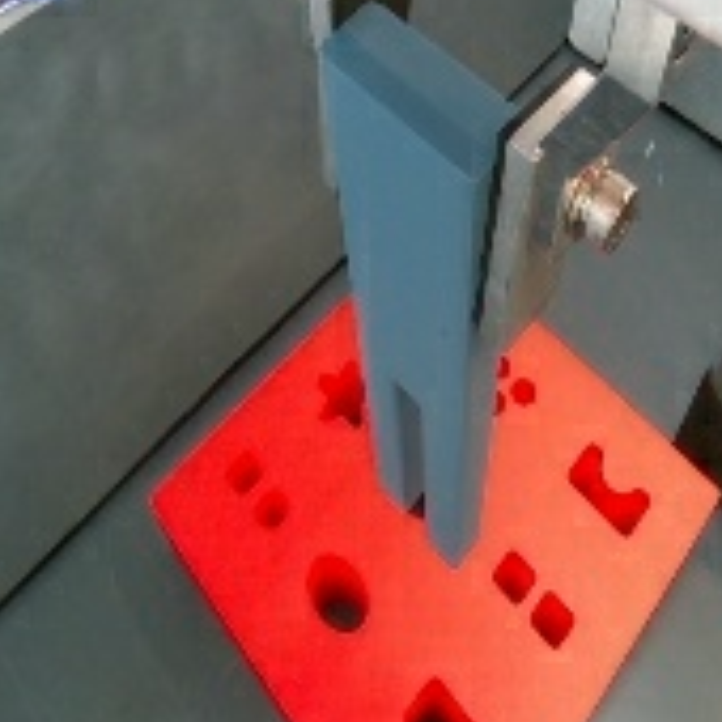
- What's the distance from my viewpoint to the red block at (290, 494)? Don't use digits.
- Thirty-seven centimetres
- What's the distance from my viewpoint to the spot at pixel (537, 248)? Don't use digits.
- Twelve centimetres
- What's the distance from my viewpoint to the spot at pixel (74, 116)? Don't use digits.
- Forty-one centimetres
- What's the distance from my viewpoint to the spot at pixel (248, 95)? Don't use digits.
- Forty-seven centimetres
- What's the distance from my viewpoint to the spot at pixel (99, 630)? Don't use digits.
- Forty centimetres
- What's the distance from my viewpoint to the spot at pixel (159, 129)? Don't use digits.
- Forty-four centimetres
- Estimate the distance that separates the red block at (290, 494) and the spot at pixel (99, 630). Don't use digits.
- Thirteen centimetres
